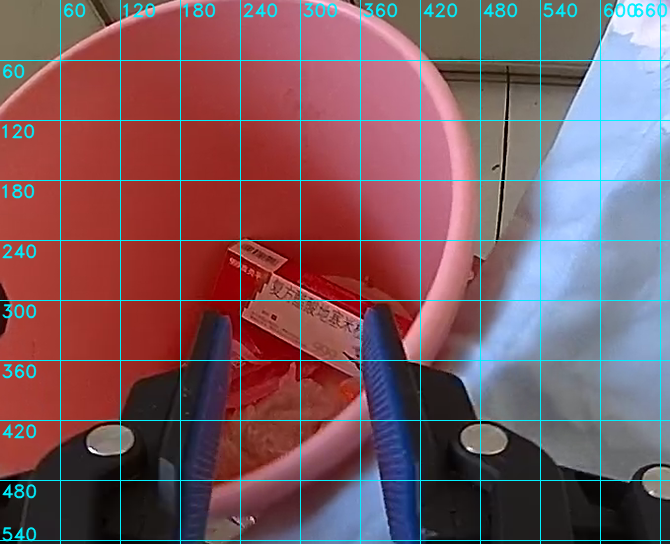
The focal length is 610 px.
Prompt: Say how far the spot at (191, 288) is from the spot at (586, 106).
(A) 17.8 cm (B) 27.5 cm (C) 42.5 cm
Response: (B)

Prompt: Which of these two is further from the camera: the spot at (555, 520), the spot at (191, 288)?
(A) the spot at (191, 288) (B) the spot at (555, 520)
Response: (A)

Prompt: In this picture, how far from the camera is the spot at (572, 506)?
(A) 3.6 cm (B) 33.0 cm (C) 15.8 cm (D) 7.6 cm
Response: (D)

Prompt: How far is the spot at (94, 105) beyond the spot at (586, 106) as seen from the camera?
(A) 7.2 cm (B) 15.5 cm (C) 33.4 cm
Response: (A)

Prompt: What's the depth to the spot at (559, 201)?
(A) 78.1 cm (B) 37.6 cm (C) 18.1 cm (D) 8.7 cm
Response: (C)

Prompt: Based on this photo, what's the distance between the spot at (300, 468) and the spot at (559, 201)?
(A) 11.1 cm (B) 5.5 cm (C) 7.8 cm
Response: (A)

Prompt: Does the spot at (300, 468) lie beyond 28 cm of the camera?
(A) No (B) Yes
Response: (A)

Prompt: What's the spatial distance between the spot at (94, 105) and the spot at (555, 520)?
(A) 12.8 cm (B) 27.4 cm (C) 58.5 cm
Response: (B)

